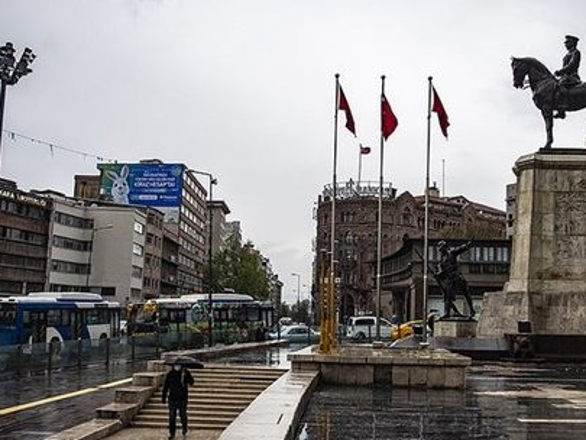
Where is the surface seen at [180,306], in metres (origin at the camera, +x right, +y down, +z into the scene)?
(-8.28, 6.32, 60.15)

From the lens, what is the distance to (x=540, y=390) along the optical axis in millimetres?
18161

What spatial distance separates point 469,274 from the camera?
7254 cm

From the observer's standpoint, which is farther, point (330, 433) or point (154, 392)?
point (154, 392)

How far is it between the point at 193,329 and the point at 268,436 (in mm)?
30937

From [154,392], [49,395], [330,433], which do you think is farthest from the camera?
[49,395]

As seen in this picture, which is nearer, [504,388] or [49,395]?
[504,388]

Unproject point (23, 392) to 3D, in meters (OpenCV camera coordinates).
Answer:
(-7.43, 4.78, 22.76)

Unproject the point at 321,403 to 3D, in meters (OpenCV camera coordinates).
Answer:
(0.55, 3.44, 15.38)

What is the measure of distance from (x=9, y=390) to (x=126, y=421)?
867cm

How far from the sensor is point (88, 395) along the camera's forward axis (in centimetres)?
2206

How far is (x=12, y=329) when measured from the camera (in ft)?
131

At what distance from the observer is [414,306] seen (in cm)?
7586

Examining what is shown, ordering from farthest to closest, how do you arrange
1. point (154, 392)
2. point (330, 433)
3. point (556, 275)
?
point (556, 275) > point (154, 392) > point (330, 433)

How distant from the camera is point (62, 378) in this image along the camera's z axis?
88.4ft

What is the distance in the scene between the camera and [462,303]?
66.6 m

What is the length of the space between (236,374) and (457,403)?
6.08 meters

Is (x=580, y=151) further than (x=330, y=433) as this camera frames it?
Yes

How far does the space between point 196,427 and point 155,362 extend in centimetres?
430

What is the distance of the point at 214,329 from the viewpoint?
1742 inches

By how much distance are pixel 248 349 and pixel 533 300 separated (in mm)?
11668

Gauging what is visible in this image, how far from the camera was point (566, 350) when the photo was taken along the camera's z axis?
85.1 ft

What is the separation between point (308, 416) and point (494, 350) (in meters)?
14.6
